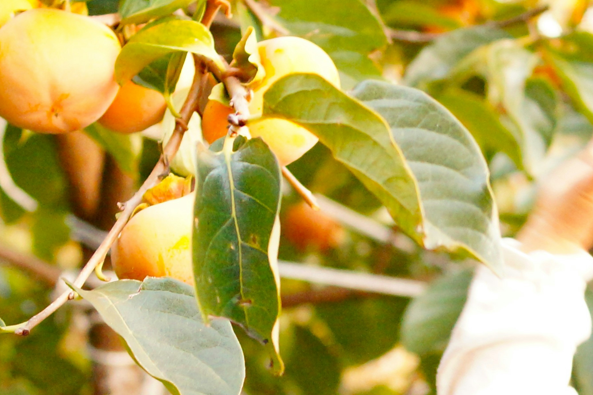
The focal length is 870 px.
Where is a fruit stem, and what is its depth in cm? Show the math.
Pixel: (131, 202)
Edge pixels: (29, 333), (206, 77)
Span in pixels = √((206 - 29)² + (333 - 77)²) = 311 px
True span ≈ 16.9 cm
Distance from the camera = focal length · true span / span in pixels = 870 · 16.9 / 311 = 47.3 cm
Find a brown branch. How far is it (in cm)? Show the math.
Pixel: (497, 25)
Edge pixels: (392, 38), (548, 7)
Span in pixels = √((548 - 392)² + (38 - 7)²) = 159 px
True span ≈ 16.9 cm
Distance from the camera = focal length · true span / span in pixels = 870 · 16.9 / 159 = 92.5 cm
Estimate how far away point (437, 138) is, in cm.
47.3
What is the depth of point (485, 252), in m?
0.451
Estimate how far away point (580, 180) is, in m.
0.570
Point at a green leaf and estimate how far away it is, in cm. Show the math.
Pixel: (239, 239)
Edge pixels: (228, 138), (276, 372)
Span in pixels = √((276 - 228)² + (372 - 138)²) = 239 px
True span ≈ 12.1 cm
Distance from the camera = focal length · true span / span in pixels = 870 · 12.1 / 239 = 44.0 cm
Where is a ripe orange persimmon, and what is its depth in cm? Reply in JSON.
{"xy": [51, 70], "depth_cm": 47.4}
